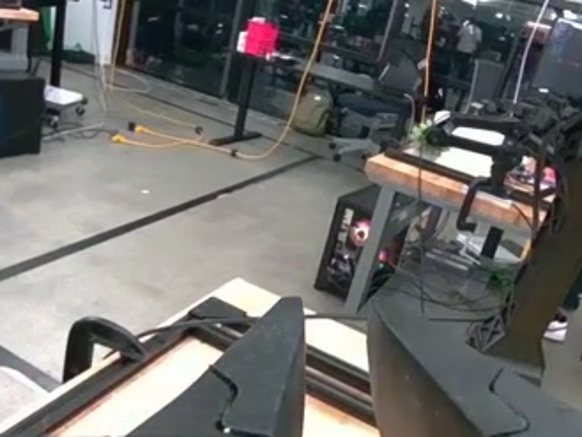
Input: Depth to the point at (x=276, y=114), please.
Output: Roughly 5491 millimeters.
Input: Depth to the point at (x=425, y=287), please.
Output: Roughly 2738 millimeters.
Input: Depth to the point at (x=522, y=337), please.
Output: Roughly 578 millimeters.
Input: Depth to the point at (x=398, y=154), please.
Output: Roughly 2105 millimeters.
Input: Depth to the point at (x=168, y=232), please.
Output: Roughly 3076 millimeters.
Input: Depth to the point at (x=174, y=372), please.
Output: Roughly 696 millimeters.
